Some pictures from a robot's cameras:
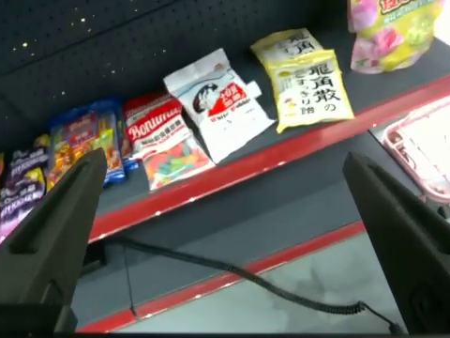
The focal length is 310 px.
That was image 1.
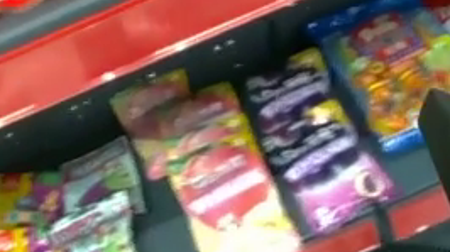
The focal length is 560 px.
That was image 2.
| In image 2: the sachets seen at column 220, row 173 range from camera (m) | 0.683 |
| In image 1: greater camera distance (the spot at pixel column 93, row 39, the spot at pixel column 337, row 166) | spot at pixel column 337, row 166 |
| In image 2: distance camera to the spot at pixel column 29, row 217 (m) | 0.721 |
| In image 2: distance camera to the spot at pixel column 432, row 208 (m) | 0.673 |
